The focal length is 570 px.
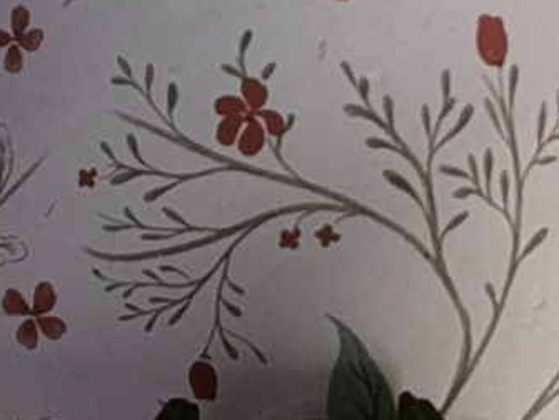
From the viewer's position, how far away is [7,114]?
4.03 inches

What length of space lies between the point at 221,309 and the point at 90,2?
0.205 feet

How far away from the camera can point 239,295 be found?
0.103 meters

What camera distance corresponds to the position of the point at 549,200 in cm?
9.8

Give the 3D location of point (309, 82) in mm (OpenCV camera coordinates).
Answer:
(5, -22, 98)

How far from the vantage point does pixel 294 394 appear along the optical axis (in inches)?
4.11

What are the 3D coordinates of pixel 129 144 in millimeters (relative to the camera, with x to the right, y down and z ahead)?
(-27, -12, 101)

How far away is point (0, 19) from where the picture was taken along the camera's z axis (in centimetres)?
10.0

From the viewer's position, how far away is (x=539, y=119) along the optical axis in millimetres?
96

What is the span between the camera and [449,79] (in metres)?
0.096

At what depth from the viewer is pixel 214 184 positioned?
0.101 meters

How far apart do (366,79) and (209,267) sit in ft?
0.144

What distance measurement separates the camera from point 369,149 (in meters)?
0.099

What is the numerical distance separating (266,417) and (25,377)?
0.050 metres

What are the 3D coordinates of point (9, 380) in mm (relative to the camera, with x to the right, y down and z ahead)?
(-57, 37, 108)

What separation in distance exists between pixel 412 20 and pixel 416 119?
0.018 m

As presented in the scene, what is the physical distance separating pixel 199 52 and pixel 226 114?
0.012 meters

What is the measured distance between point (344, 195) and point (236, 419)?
0.157 feet
